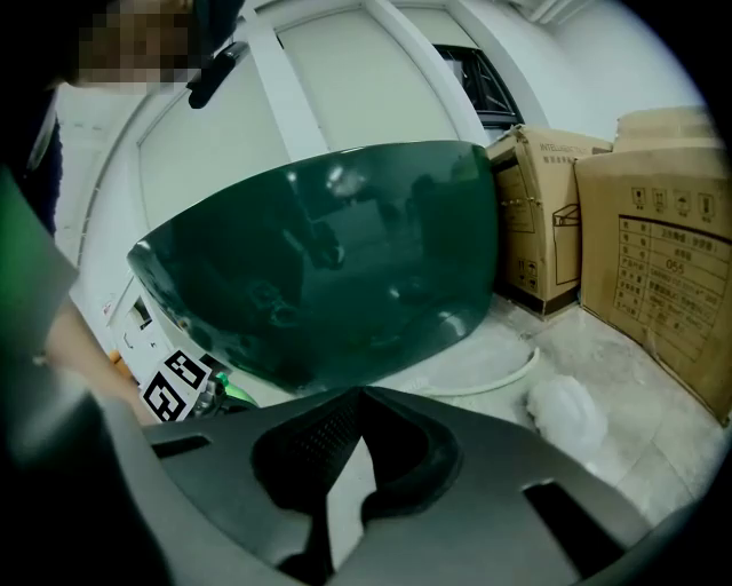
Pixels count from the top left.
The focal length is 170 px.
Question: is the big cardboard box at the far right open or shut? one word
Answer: shut

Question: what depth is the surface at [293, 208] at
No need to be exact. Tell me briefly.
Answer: The depth is 256 mm.

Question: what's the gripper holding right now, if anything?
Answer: nothing that I can see

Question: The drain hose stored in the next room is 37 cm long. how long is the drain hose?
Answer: 37 cm

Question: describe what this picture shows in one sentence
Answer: A fisheye view over a dark gripper of a large glossy green tub in a white room, with cardboard boxes on the right and a person with a blurred face on the left.

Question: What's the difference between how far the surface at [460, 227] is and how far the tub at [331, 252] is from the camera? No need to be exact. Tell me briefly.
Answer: It's 51 mm deeper.

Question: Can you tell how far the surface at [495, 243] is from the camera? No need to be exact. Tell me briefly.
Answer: Roughly 413 mm.

